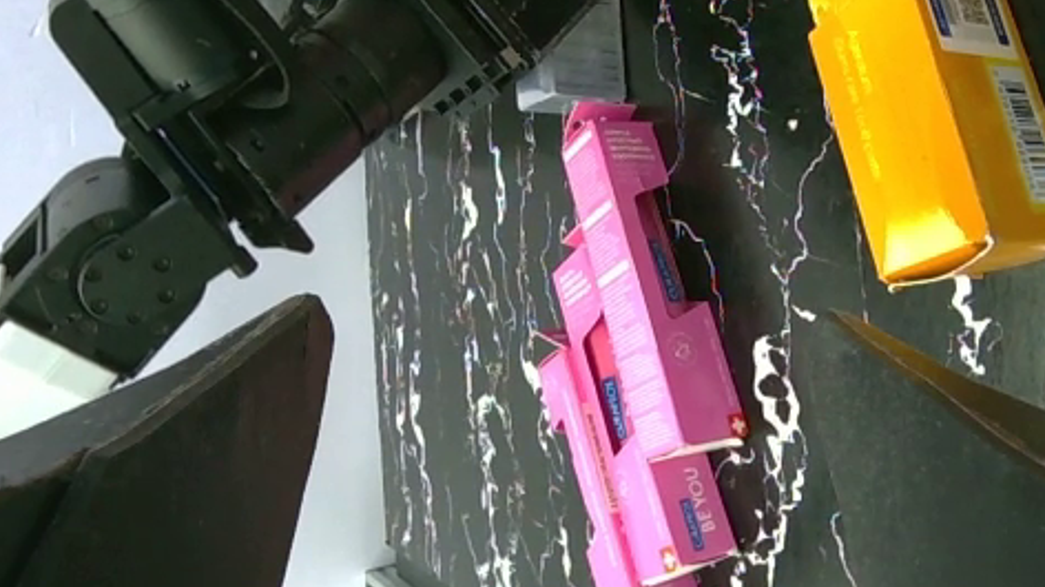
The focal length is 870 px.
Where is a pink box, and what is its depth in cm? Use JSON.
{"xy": [680, 395], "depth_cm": 36.9}
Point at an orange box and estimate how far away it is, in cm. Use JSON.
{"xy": [950, 153], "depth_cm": 23.6}
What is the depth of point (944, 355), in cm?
29.4
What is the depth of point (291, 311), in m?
0.14
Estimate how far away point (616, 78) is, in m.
0.45
